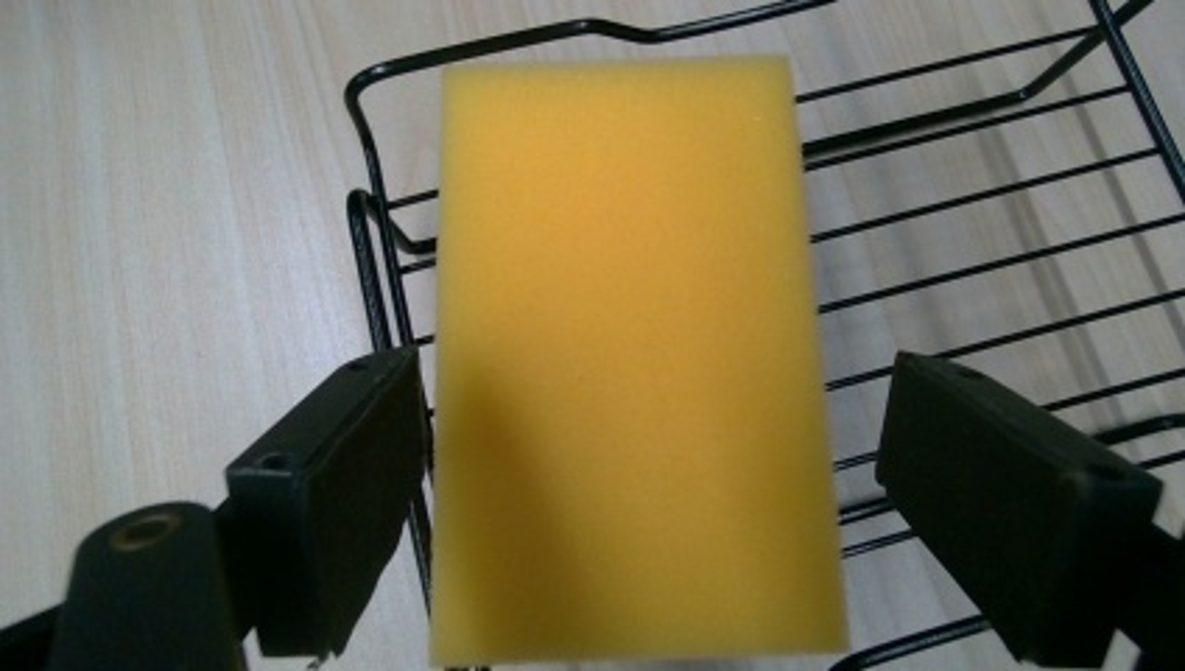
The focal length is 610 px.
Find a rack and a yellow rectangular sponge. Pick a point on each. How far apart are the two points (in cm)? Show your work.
Rack: at (1113, 406), depth ≈ 17.5 cm
Yellow rectangular sponge: at (635, 510), depth ≈ 10.1 cm
Offset across the image ≈ 14.5 cm
Depth offset = 17.5 - 10.1 = 7.4 cm
Distance = √(offset across the image² + depth offset²) = √(14.5² + 7.4²) = 16.3 cm
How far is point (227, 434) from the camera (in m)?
0.17
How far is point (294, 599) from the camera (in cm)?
6.4
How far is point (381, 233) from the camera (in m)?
0.15
